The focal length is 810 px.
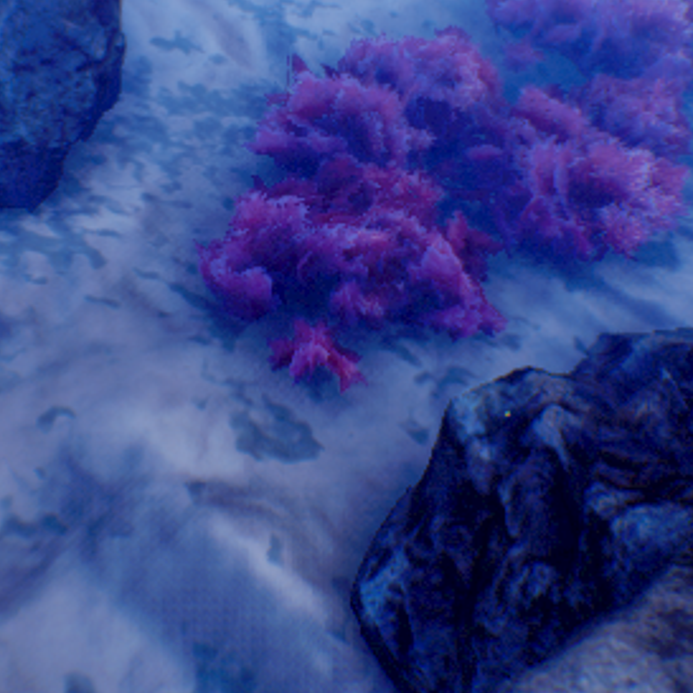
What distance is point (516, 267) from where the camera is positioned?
18.8 feet

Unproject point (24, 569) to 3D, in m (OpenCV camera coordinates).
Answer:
(-1.26, 0.83, 3.34)

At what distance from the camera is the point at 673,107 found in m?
6.81

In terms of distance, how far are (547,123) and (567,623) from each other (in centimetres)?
451

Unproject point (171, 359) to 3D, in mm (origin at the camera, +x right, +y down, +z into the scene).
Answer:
(-950, 30, 4424)

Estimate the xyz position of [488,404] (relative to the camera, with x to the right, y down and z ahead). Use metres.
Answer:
(0.55, 0.19, 3.35)

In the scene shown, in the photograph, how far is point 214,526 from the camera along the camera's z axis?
3.71 m

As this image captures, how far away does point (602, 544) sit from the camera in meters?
2.85

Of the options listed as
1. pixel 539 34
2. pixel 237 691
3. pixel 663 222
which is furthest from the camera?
pixel 539 34

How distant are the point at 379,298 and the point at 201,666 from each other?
2319 mm

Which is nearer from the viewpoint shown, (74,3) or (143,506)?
(143,506)

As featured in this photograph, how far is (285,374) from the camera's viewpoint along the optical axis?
180 inches

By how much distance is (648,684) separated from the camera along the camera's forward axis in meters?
2.13

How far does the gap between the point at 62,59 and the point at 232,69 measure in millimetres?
2172

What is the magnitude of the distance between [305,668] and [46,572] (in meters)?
1.07

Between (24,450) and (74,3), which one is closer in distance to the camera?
(24,450)

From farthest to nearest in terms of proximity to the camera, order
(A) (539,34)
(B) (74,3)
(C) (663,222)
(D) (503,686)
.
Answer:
(A) (539,34) → (C) (663,222) → (B) (74,3) → (D) (503,686)

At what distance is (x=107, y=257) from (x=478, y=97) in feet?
10.9

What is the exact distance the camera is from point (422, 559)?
332 cm

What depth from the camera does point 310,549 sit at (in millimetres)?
3758

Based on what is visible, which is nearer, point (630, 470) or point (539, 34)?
point (630, 470)

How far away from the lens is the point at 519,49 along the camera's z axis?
733 cm

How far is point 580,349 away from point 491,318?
0.57 meters
